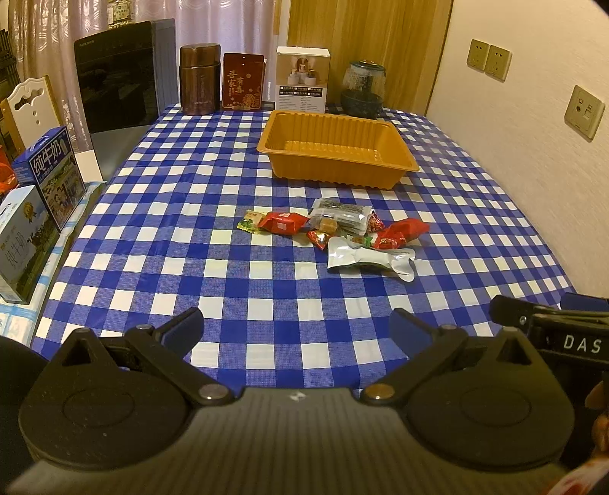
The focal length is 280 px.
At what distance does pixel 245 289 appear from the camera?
319 millimetres

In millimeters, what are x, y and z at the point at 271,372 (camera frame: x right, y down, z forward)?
(-25, 127, 252)

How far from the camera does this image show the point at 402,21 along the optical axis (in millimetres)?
626

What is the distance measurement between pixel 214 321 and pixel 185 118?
59.2 cm

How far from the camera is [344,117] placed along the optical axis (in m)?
0.578

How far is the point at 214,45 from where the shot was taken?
0.585 metres

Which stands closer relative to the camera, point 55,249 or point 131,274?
point 131,274

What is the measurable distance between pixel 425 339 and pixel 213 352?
22.4 centimetres

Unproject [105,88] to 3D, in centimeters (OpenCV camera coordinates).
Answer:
(-66.5, -52.8, 71.3)

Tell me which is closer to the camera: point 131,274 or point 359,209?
point 131,274

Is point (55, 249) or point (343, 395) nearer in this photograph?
point (343, 395)

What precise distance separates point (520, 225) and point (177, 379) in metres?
0.655

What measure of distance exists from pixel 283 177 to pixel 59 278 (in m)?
0.400

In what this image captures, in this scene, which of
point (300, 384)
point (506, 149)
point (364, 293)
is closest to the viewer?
point (300, 384)

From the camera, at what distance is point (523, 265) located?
38.2cm

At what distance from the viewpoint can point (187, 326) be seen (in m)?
0.112

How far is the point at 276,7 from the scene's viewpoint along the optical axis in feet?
2.810

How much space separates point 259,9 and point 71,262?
5.013 ft

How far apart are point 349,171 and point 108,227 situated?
399 mm

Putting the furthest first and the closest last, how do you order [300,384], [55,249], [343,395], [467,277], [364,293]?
[55,249], [467,277], [364,293], [300,384], [343,395]

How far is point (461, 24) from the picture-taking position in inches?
22.16

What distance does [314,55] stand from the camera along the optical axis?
586mm

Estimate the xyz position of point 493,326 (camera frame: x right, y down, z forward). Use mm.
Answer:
(259, 112, 296)
